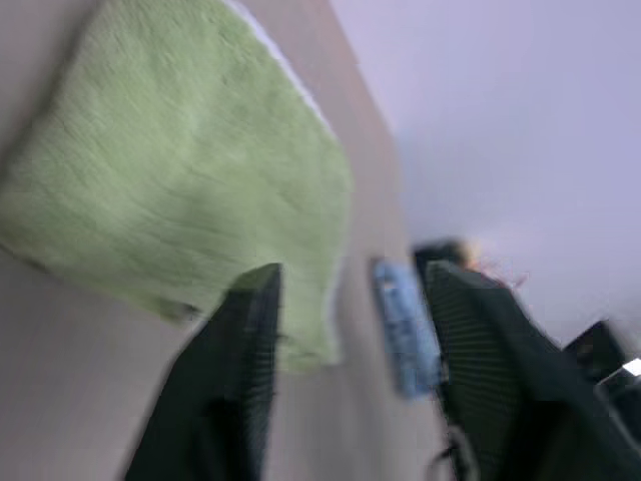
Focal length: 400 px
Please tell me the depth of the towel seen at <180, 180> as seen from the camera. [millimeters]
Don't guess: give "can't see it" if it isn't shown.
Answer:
147
